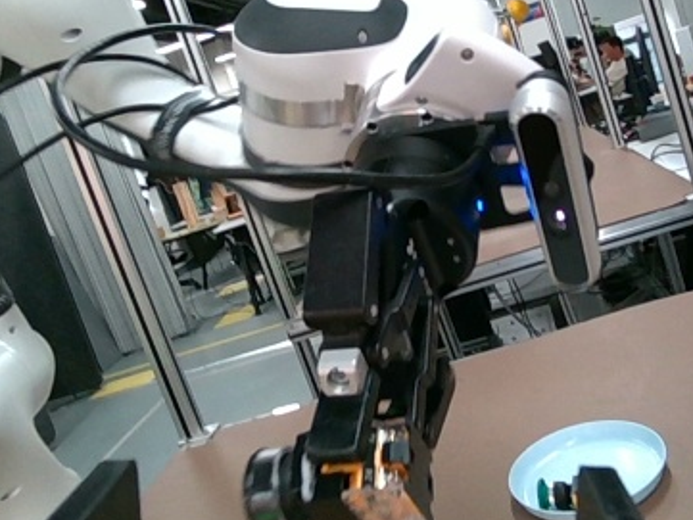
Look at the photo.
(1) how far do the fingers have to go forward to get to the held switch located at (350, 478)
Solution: About 21.0 centimeters.
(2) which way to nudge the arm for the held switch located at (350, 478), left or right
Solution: Left.
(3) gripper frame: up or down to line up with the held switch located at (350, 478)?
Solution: Down.
